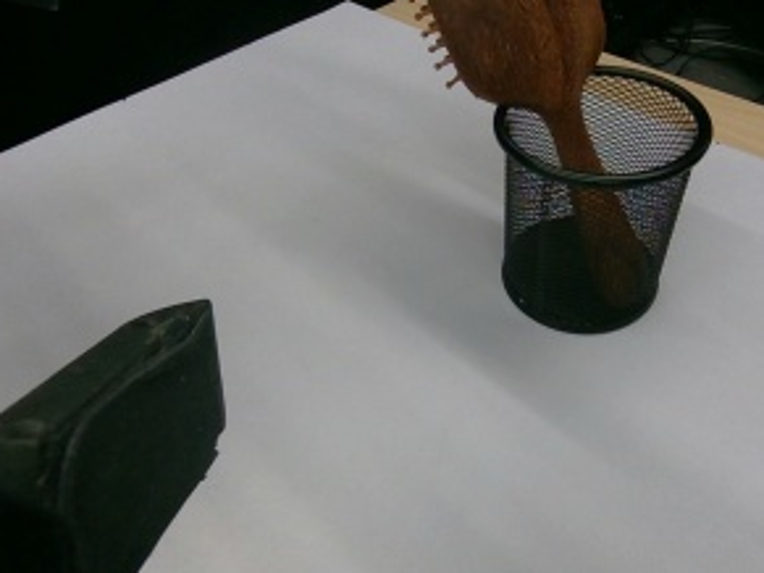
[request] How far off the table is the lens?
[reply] The lens's height over the table is 23.0 centimetres.
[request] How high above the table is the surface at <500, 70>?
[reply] The surface at <500, 70> is 11.4 centimetres above the table.
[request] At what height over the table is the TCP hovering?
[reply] To bring its tips level with the table, the hand must descend 14.3 centimetres.
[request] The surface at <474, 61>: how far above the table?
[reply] Relative to the table, the height of the surface at <474, 61> is 11.7 centimetres.
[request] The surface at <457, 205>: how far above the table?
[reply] The surface at <457, 205> is 0.0 centimetres above the table.
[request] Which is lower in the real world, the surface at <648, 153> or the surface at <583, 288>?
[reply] Of the surface at <648, 153> and the surface at <583, 288>, the surface at <583, 288> is lower.
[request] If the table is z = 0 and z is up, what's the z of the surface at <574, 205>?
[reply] Relative to the table, the height of the surface at <574, 205> is 8.0 centimetres.
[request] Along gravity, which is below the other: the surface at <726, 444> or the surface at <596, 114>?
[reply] Of the surface at <726, 444> and the surface at <596, 114>, the surface at <726, 444> is lower.
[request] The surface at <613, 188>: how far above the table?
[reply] Measured up from the table, the surface at <613, 188> is at 9.2 centimetres.
